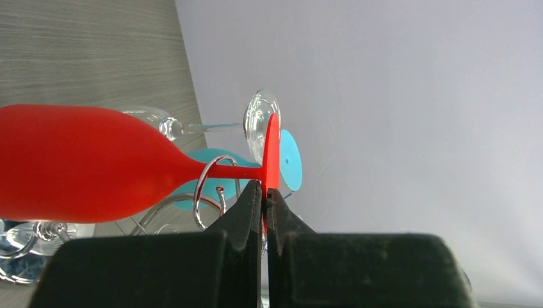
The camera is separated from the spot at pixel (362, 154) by 0.74 metres.
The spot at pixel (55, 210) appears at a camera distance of 0.15 metres.
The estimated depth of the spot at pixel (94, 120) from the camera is 0.16 metres.
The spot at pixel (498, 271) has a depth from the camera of 0.75 metres.
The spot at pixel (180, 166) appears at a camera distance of 0.17 metres.
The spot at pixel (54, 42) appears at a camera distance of 0.41 metres.
